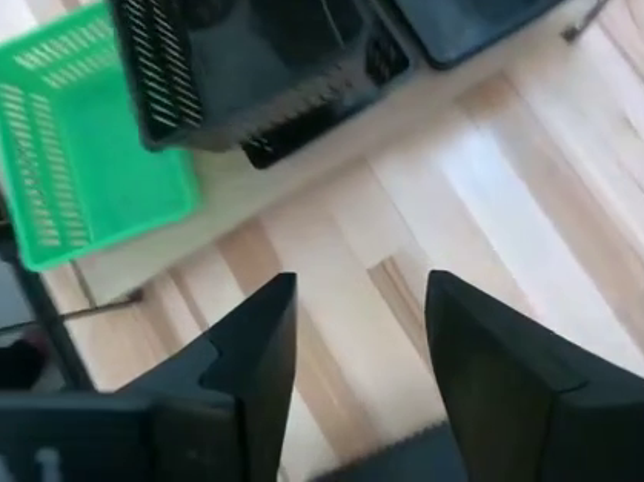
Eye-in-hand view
the green basket near (97, 191) horizontal side vs hand: left
the black basket near (240, 19) horizontal side vs hand: left
